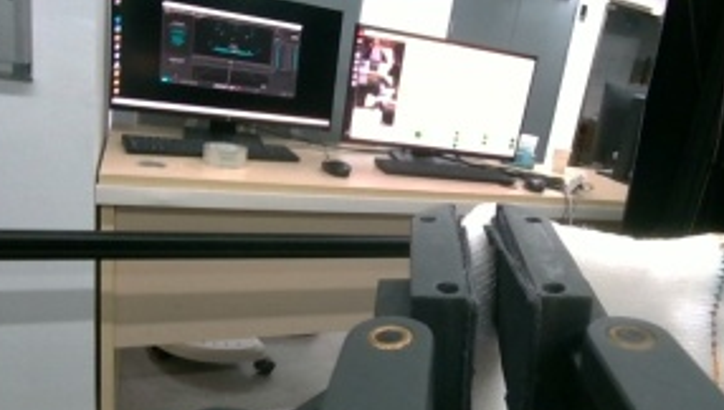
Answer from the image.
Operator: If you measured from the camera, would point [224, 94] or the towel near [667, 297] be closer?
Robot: towel near [667, 297]
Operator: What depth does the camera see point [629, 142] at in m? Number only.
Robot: 2.16
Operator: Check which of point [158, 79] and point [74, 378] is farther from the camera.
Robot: point [158, 79]
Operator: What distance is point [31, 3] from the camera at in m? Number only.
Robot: 1.04
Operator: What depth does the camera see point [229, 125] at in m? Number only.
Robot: 1.70
